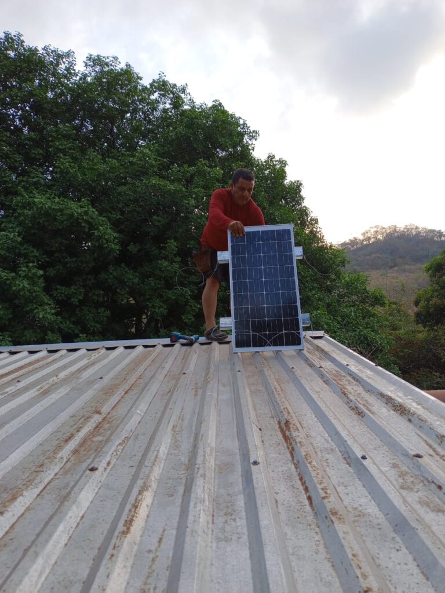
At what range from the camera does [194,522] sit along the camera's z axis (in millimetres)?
1025

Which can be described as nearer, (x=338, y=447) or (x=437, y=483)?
(x=437, y=483)

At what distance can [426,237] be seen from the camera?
4616cm

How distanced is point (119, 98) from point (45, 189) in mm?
4752

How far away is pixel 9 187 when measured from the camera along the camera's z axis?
9.45 metres

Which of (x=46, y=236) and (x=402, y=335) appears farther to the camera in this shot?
(x=402, y=335)

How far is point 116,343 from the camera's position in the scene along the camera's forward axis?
3887 millimetres

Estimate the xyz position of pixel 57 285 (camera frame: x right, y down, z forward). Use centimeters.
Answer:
(-364, -24, 803)

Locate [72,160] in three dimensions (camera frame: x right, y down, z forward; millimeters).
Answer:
(-3805, -3438, 9203)

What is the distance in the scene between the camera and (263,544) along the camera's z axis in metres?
0.94

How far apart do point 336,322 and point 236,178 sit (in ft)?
22.7

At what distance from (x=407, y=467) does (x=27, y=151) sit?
477 inches

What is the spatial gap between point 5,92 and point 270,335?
11.4m

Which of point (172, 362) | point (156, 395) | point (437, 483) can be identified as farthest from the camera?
point (172, 362)

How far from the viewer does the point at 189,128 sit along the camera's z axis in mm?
10727

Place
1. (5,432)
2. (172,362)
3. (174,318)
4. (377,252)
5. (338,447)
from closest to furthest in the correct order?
(338,447) → (5,432) → (172,362) → (174,318) → (377,252)

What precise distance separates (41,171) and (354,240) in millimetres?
47471

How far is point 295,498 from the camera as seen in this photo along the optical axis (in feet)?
3.76

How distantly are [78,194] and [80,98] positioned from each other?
4.16 m

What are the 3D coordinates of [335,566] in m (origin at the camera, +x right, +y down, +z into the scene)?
(0.27, 0.65, 0.88)

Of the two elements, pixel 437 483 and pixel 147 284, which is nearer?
pixel 437 483

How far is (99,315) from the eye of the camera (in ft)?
28.0

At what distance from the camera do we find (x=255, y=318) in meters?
3.09
